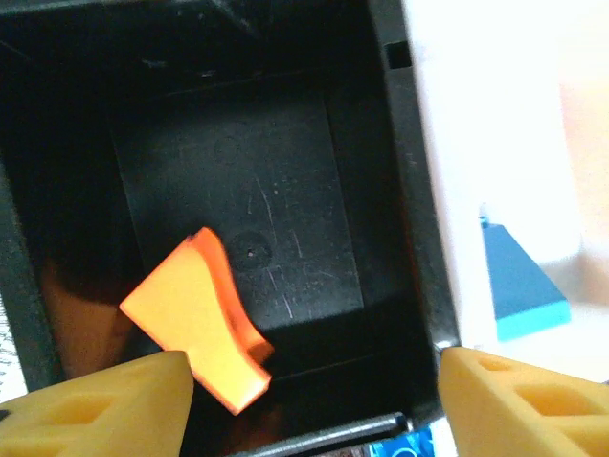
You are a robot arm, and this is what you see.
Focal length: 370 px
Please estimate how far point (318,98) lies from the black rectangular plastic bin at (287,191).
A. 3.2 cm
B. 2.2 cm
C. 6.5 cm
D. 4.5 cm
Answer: D
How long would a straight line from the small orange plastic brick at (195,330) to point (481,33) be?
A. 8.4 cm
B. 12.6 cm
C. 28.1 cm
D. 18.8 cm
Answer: D
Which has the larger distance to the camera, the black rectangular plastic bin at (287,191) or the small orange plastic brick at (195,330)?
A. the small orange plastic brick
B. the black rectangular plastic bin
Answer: B
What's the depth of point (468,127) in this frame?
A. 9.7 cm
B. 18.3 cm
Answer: B
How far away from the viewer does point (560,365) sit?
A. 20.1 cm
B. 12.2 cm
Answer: A
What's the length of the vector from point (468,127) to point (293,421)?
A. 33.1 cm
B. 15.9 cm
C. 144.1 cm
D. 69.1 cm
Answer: B
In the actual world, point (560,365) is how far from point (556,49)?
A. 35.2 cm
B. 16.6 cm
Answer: B
